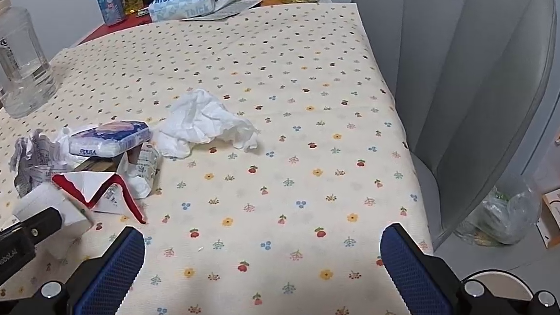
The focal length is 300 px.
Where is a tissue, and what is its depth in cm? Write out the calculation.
Position in the image: (200, 118)
Edge pixels: (200, 89), (206, 142)
Size in the image = √((206 - 200)² + (142 - 89)²) = 53 px
True size ≈ 4.6 cm
Distance = focal length × true size / size in the image = 300 × 4.6 / 53 = 26.0 cm
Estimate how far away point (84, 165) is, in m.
0.238
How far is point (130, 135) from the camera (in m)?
0.252
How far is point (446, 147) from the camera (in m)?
0.531
